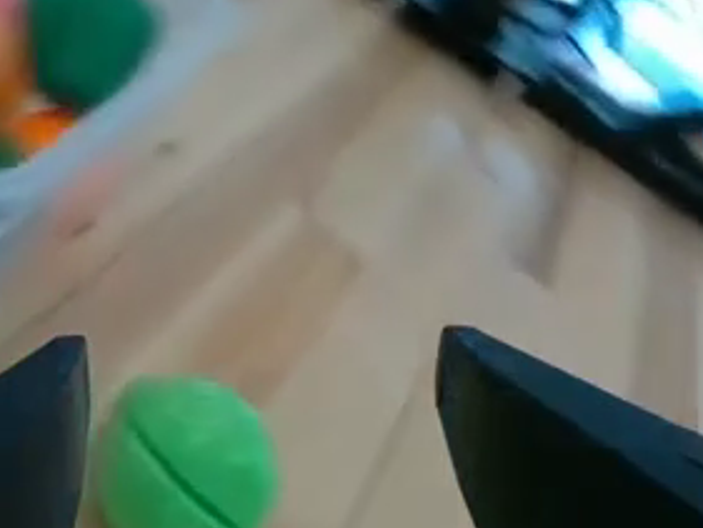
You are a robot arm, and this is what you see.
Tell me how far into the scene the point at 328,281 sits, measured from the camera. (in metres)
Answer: That's 0.368 metres.
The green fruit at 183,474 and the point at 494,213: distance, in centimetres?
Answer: 32.8 centimetres
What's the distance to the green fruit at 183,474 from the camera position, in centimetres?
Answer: It's 20.6 centimetres away.
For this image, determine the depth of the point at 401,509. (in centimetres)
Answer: Close to 30.0 centimetres.
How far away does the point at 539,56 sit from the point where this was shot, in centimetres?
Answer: The camera is 64.5 centimetres from the point at 539,56.
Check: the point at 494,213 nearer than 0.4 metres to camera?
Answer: no
